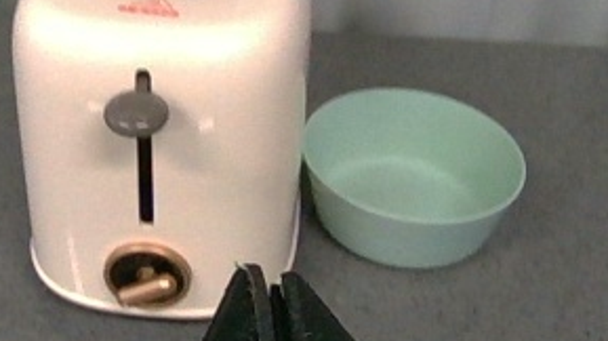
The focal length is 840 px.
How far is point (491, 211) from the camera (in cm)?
41.0
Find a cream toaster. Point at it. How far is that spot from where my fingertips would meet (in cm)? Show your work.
Where the fingertips would meet: at (259, 300), depth ≈ 10.2 cm
Cream toaster: at (156, 85), depth ≈ 32.0 cm
Forward = object depth - fingertip depth = 32.0 - 10.2 = 21.8 cm
Right of the fingertips ≈ -2.0 cm
Down from the fingertips ≈ -3.6 cm
Total distance = sqrt(forward^2 + right^2 + down^2) = sqrt(21.8^2 + (-2.0)^2 + (-3.6)^2) = 22.2 cm
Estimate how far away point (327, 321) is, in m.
0.088
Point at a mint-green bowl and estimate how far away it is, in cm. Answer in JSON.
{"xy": [413, 173], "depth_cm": 50.6}
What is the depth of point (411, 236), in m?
0.414
